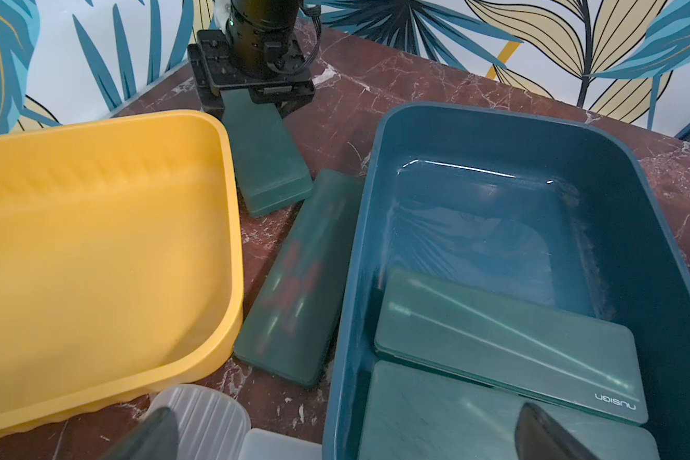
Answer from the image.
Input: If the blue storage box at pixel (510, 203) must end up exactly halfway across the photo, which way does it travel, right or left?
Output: left
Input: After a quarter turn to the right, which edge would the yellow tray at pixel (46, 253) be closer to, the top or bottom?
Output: top
